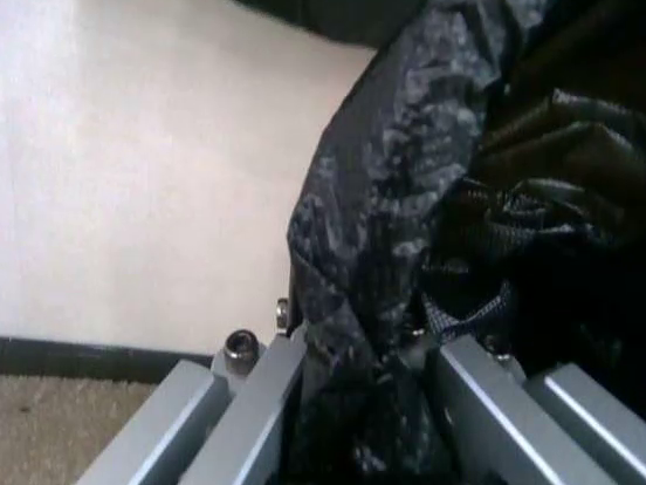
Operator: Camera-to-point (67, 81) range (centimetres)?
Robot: 23.9 centimetres
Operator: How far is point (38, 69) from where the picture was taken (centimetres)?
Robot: 23.1 centimetres
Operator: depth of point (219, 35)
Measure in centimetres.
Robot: 24.0 centimetres
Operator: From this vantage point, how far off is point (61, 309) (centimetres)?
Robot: 37.1 centimetres
